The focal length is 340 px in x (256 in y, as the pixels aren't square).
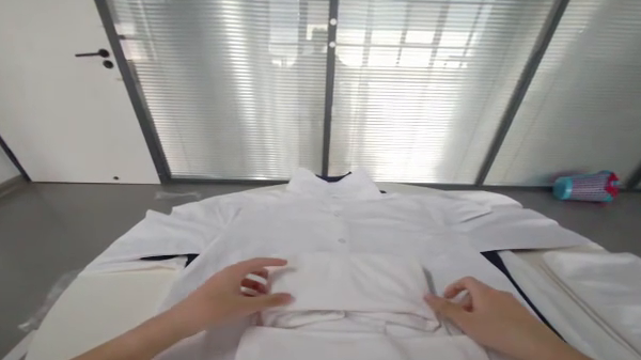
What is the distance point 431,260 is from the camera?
48.7 centimetres

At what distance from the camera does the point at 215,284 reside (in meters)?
0.32

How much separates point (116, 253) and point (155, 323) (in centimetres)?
27.0

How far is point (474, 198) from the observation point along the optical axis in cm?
65.7

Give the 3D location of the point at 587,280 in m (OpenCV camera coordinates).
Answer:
(0.345, 0.170, 0.412)

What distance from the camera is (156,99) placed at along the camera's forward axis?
10.404 ft

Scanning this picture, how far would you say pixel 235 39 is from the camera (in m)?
3.88

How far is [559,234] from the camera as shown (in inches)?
22.39

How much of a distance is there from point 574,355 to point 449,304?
117 millimetres

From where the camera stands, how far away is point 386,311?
0.35 meters

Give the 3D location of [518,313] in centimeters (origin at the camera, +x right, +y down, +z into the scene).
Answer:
(19.0, 16.8, 29.8)

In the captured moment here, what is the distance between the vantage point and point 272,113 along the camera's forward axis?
509.5cm

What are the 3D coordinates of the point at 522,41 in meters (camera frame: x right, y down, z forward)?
(1.901, -1.670, 3.585)

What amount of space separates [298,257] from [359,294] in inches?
4.22

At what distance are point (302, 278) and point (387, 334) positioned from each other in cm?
12.6

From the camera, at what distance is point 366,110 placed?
4625 millimetres
